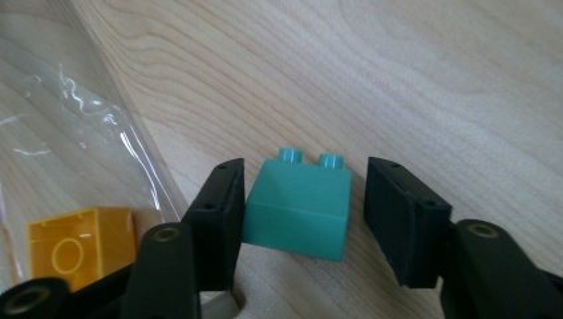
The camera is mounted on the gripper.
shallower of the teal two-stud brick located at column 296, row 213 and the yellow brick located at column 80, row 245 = teal two-stud brick
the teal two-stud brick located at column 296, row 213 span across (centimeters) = 2.8
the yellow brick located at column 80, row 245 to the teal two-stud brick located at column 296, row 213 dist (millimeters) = 84
